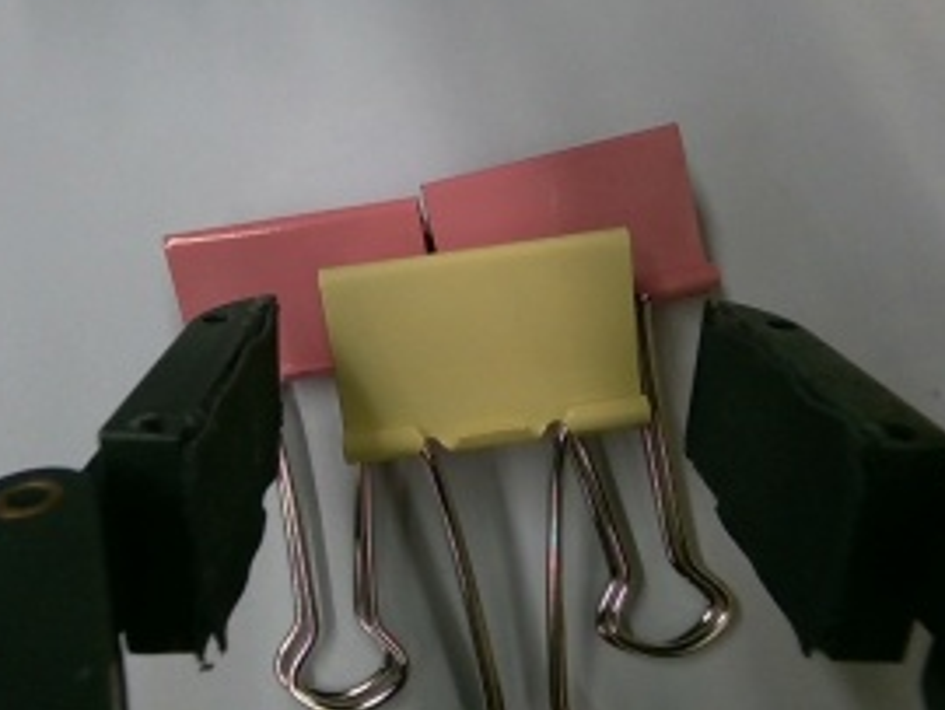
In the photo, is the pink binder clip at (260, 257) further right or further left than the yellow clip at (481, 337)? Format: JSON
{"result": "left"}

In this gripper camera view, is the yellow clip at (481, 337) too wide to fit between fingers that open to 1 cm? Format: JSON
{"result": true}

